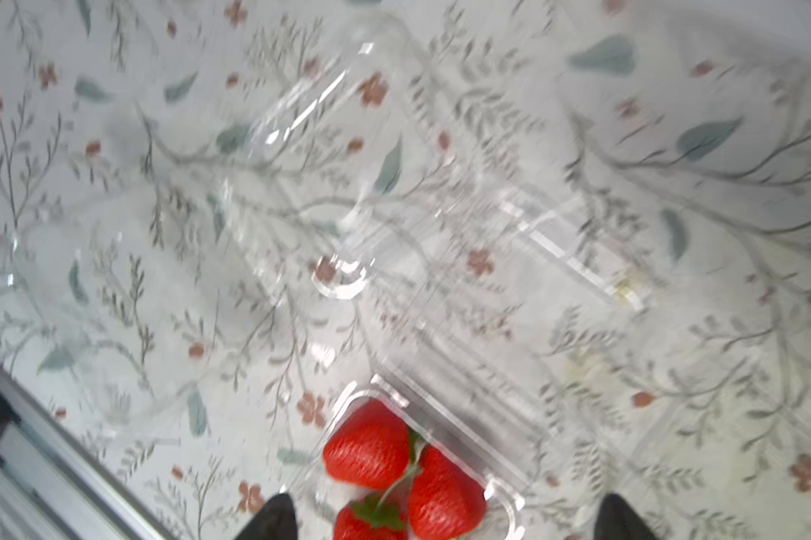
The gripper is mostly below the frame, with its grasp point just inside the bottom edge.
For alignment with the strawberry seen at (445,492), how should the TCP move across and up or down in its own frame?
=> left by 0.1 inches / down by 4.2 inches
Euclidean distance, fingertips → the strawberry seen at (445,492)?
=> 5.5 inches
